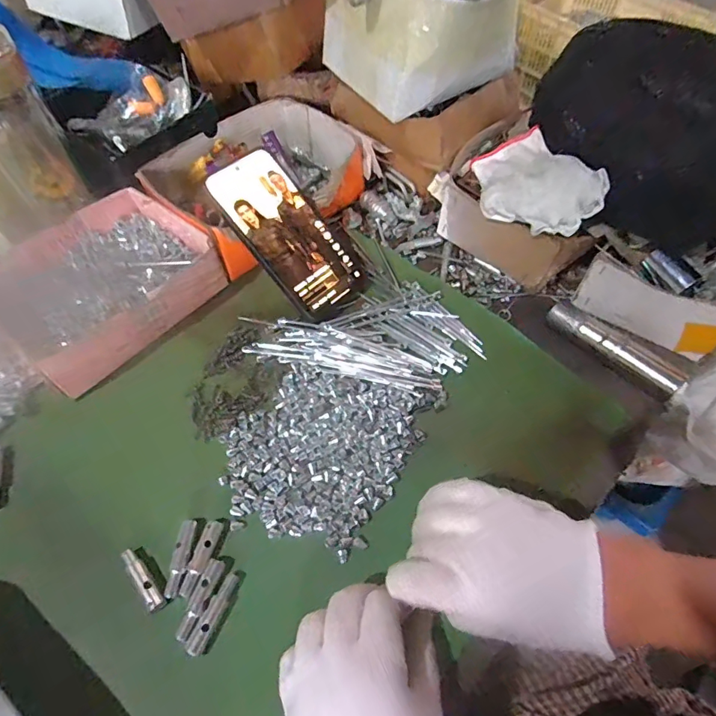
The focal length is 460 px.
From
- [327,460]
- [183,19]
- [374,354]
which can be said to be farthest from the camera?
[183,19]

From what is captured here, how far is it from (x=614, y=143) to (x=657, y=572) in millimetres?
369

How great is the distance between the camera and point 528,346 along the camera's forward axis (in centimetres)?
41.2

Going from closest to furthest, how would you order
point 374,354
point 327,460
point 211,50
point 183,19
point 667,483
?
point 327,460, point 374,354, point 183,19, point 211,50, point 667,483

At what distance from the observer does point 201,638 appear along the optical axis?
289 millimetres

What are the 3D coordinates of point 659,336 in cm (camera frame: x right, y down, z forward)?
(27.2, -1.8, 41.4)

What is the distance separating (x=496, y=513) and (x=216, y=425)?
23.1 centimetres

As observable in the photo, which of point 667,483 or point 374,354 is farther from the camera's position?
point 667,483

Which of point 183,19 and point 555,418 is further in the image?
point 183,19

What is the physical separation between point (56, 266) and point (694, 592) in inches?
21.84

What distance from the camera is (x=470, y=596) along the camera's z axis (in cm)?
23.3

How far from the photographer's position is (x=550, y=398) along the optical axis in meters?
0.39

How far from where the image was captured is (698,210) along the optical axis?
41.1 cm

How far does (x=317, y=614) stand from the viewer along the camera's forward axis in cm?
27.3

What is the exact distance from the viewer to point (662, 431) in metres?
0.51

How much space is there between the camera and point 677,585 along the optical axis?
248 millimetres

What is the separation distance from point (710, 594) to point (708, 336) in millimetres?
232

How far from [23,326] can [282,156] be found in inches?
11.95

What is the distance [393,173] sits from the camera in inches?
20.15

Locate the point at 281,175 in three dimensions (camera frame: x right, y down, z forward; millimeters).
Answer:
(-71, -169, 441)

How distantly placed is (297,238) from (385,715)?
0.36 metres

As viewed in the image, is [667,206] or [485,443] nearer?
[485,443]

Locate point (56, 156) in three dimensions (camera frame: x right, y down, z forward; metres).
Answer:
(-0.270, -0.179, 0.430)
